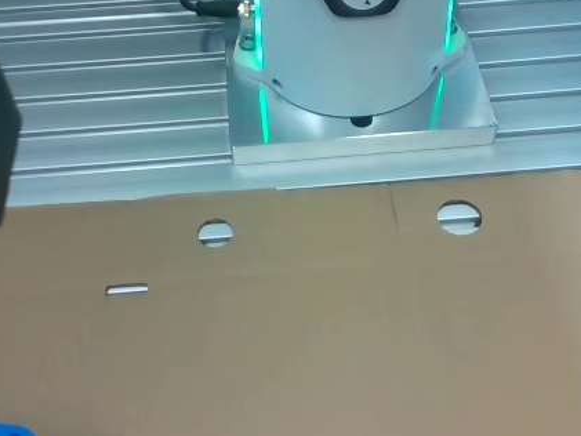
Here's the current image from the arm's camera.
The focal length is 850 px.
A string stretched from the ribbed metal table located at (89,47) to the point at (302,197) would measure 0.25 m.
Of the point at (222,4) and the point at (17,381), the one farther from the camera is the point at (222,4).
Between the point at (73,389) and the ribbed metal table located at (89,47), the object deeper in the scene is the ribbed metal table located at (89,47).
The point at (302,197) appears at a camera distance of 0.62 m.
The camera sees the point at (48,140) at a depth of 0.66 m.
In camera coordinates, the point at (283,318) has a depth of 0.55 m.
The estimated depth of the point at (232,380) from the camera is 0.52 m.
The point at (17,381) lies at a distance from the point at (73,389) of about 0.04 m.
